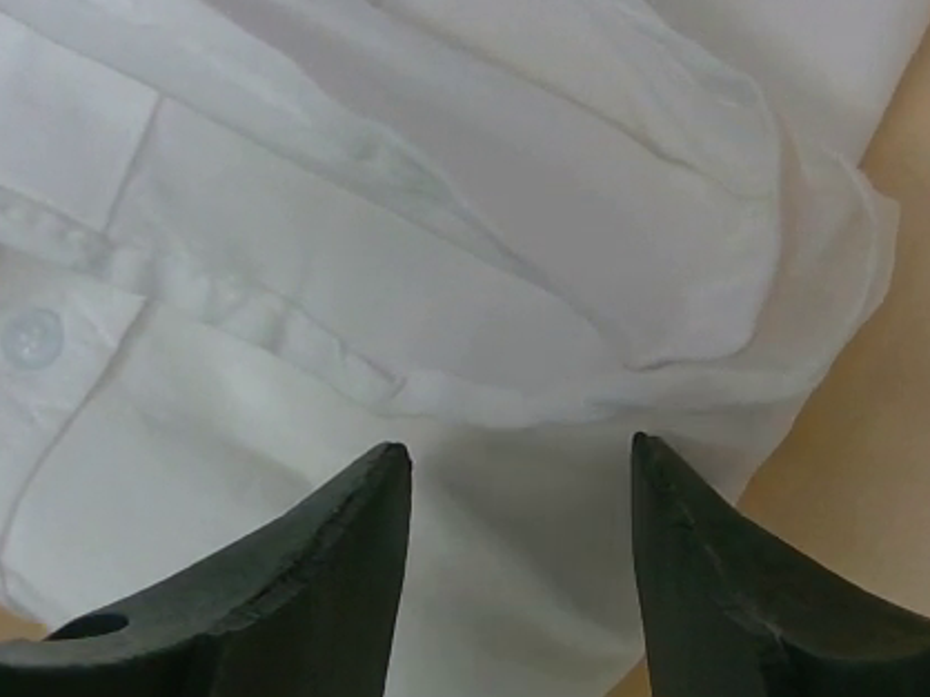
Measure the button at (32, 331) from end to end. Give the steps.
Actual size ~ 1.2 cm
Opposite edges: (32, 310), (32, 368)
Size in the image = 368 - 310 = 58 px
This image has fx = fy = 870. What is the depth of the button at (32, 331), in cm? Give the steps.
Distance = focal length * actual size / size in the image = 870 * 1.2 / 58 = 18.0 cm
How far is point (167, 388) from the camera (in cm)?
17.4
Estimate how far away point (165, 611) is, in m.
0.08
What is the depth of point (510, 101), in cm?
14.1
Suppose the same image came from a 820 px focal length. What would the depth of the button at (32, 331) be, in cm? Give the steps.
Distance = focal length * actual size / size in the image = 820 * 1.2 / 58 = 17.0 cm
